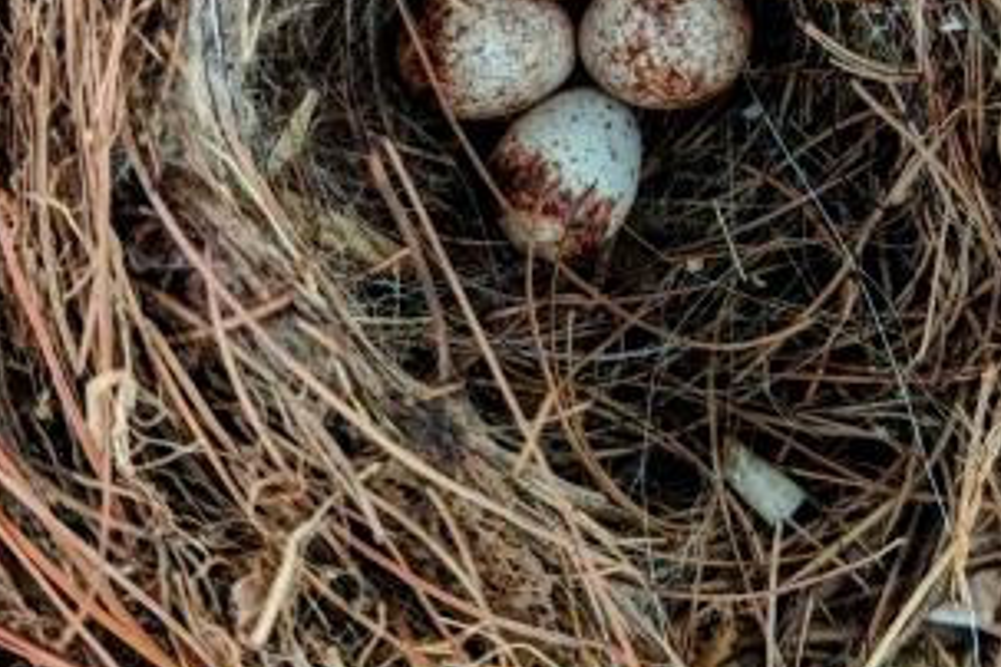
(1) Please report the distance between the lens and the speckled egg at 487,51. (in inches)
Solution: From the viewpoint of this photo, the speckled egg at 487,51 is 9.1 in away.
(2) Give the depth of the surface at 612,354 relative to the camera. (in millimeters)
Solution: Looking through the camera, the surface at 612,354 is about 230 mm away.
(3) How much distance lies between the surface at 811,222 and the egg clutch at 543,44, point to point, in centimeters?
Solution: The vector from the surface at 811,222 to the egg clutch at 543,44 has a length of 4.1 cm.
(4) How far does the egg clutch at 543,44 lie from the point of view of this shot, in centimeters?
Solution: The distance from the camera to the egg clutch at 543,44 is 23.3 cm.
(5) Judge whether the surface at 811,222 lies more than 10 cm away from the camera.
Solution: yep
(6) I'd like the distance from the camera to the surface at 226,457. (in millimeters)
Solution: Seen from the camera, the surface at 226,457 lies at a depth of 194 mm.
